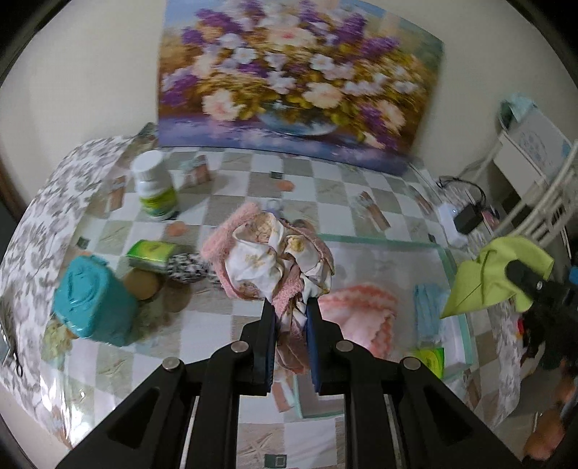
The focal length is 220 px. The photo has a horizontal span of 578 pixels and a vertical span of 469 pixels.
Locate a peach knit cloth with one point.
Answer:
(361, 314)

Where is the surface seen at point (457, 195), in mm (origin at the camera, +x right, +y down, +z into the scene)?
(530, -164, 533)

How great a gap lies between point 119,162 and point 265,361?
0.50 metres

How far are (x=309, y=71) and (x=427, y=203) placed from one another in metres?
0.40

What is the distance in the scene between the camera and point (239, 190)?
1.209 feet

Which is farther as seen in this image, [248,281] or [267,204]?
[267,204]

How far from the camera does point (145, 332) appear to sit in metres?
0.22

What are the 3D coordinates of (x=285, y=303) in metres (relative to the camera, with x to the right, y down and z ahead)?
(-0.001, 0.027, 0.106)

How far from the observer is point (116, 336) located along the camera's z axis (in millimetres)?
180

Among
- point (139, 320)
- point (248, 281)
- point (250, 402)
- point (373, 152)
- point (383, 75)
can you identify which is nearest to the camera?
point (248, 281)

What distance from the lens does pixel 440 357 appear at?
227 millimetres

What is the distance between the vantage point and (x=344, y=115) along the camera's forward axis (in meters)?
0.39

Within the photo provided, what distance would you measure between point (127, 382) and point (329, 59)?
608 mm

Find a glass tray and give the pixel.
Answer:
(453,274)

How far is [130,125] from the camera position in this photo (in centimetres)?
42.1

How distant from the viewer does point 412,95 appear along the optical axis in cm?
34.6

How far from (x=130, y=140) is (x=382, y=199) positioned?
0.63 metres

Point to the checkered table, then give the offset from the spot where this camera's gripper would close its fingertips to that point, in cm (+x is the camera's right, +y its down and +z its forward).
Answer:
(231,318), offset (-6.8, 5.0, 12.4)

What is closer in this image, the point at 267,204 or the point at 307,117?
the point at 267,204

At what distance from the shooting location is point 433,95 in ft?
1.23
